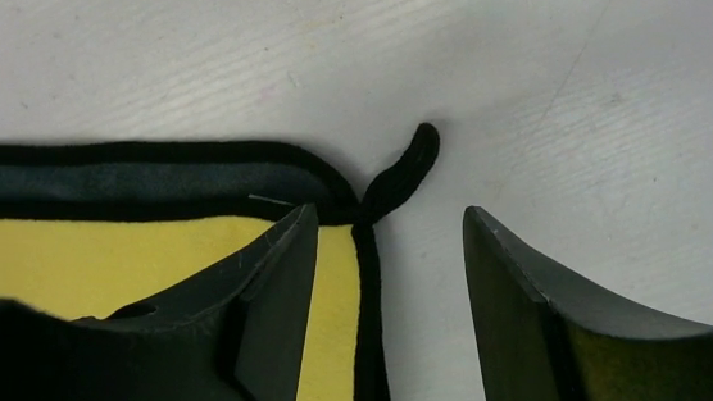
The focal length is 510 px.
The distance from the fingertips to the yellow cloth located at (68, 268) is twenty centimetres.
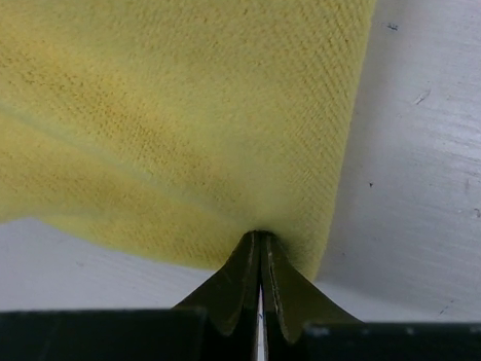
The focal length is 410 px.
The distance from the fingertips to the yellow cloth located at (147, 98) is six centimetres.
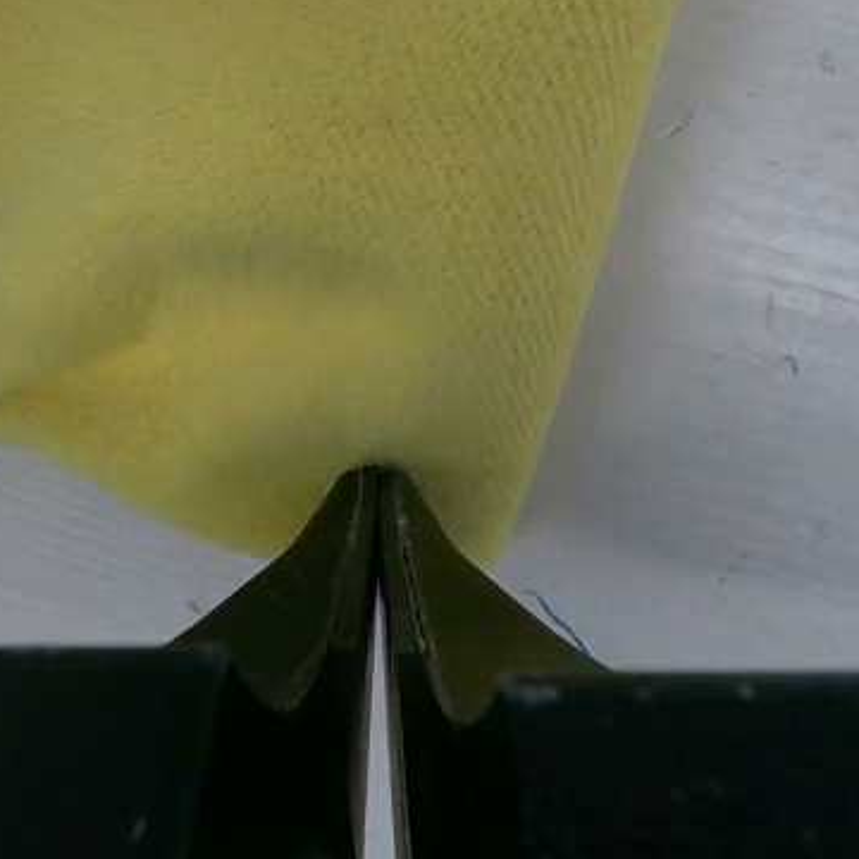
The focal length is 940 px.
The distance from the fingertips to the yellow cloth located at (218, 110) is six centimetres.
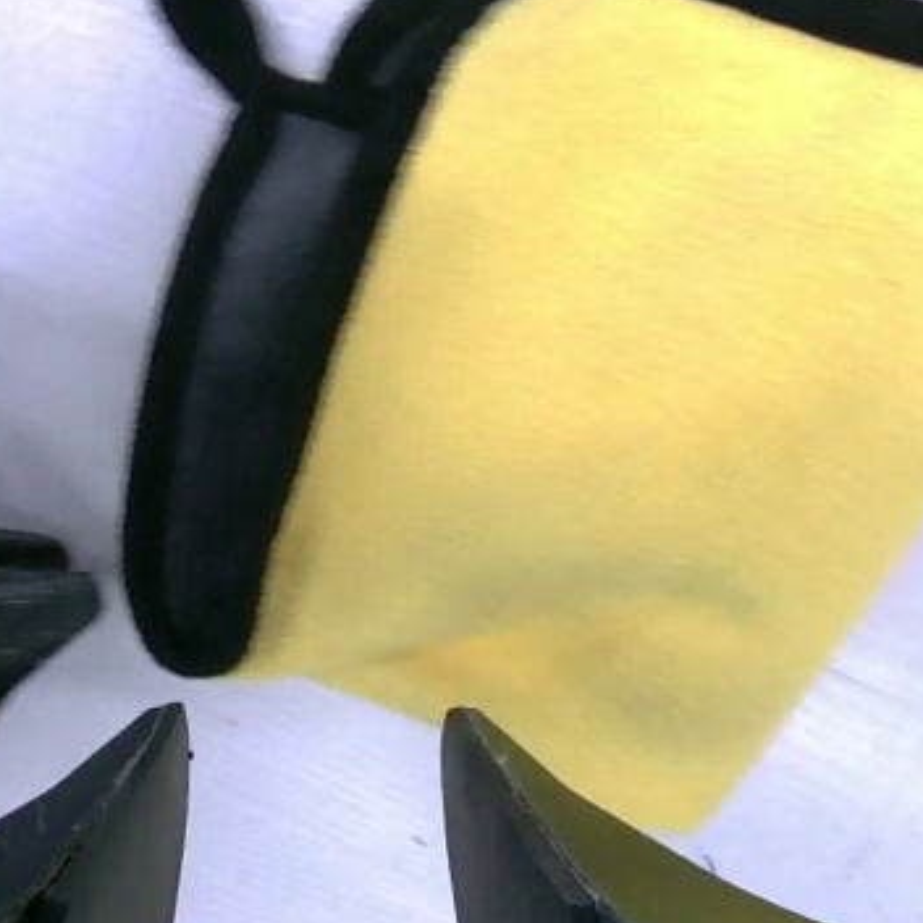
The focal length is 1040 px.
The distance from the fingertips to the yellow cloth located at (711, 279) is twelve centimetres.
